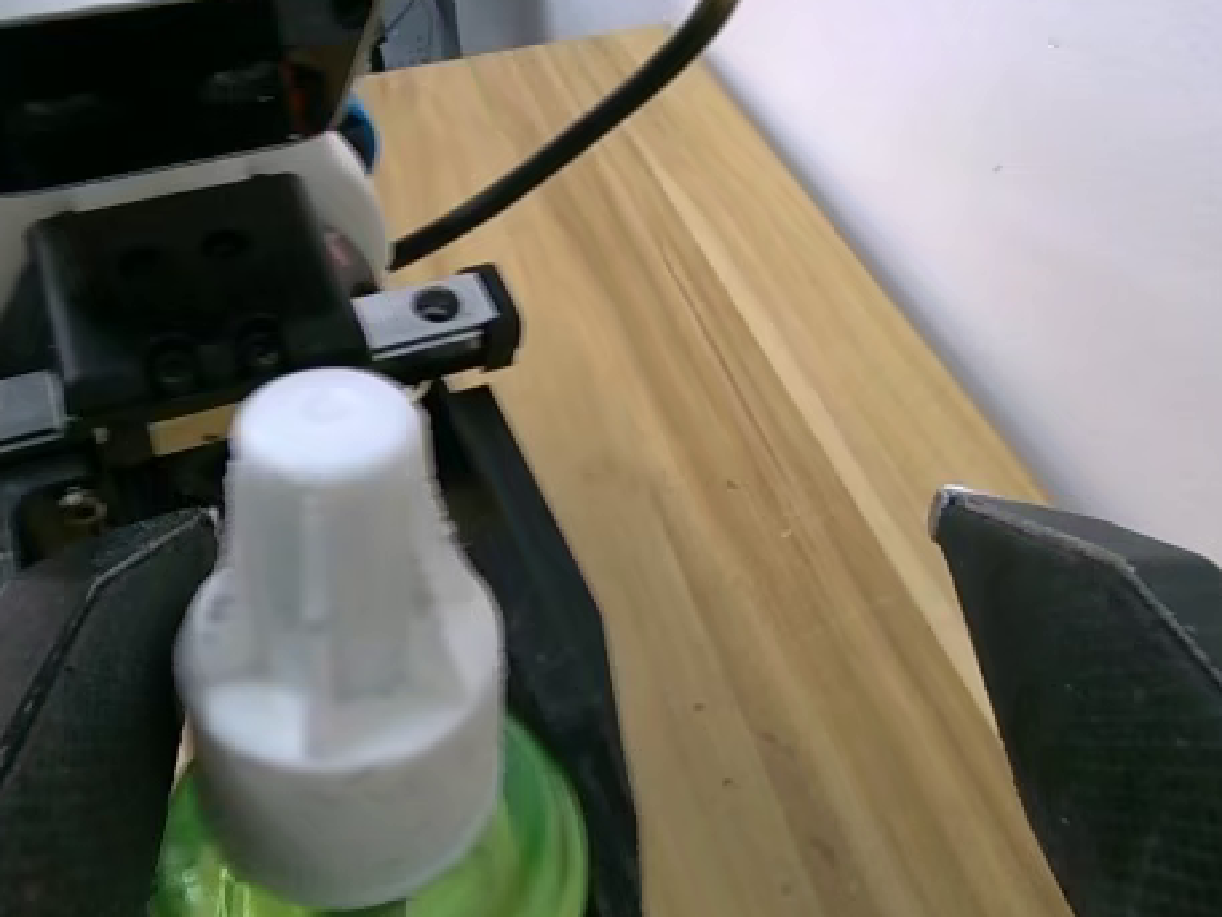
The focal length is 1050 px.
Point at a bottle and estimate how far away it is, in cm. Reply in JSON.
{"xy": [370, 891], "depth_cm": 8.4}
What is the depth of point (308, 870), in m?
0.082
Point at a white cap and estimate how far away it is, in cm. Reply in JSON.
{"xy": [340, 645], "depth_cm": 7.7}
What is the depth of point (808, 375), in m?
0.341
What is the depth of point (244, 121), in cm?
10.8
